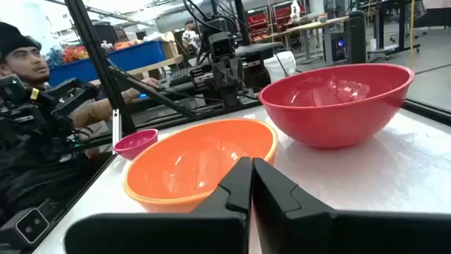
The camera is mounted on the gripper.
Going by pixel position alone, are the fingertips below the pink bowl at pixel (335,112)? yes
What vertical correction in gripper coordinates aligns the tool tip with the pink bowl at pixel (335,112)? 38mm down
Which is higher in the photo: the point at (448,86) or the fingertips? the point at (448,86)
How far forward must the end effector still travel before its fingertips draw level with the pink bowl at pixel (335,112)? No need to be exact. 218mm
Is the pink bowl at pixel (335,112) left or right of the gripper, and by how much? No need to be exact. 147mm to the right
